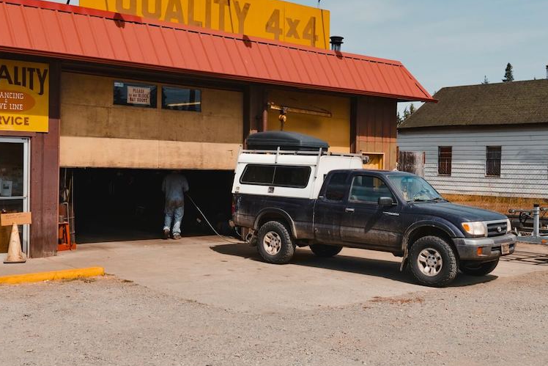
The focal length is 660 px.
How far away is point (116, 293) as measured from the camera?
10213 millimetres

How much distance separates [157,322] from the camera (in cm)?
824

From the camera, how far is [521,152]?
29.2m

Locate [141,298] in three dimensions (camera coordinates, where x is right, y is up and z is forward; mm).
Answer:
(-1899, -1661, 9739)

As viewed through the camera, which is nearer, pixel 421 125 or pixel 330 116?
pixel 330 116

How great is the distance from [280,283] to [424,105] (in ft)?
86.4

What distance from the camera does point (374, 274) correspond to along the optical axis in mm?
12005

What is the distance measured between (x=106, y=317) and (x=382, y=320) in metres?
3.45

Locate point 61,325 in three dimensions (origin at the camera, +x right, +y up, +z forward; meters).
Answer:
(-2.51, -1.68, 8.12)

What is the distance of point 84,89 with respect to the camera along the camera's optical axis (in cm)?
1436

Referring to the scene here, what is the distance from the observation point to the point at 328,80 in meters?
16.9

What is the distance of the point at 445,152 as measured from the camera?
32.5 meters

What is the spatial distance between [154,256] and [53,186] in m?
2.46

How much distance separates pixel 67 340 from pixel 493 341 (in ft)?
15.3

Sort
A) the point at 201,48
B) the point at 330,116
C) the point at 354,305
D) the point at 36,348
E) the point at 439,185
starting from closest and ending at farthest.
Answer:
1. the point at 36,348
2. the point at 354,305
3. the point at 201,48
4. the point at 330,116
5. the point at 439,185

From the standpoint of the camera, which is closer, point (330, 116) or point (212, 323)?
point (212, 323)

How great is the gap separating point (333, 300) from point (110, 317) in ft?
10.2

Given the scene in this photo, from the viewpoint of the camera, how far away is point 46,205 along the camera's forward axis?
13576mm

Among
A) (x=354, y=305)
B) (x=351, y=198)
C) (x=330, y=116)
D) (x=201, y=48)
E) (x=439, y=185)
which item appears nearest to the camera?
(x=354, y=305)

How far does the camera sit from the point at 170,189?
1713cm

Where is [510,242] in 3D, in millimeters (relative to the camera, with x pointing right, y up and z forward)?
(3972, -1000, 10920)

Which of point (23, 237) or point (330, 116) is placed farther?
point (330, 116)

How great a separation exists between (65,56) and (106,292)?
522 centimetres
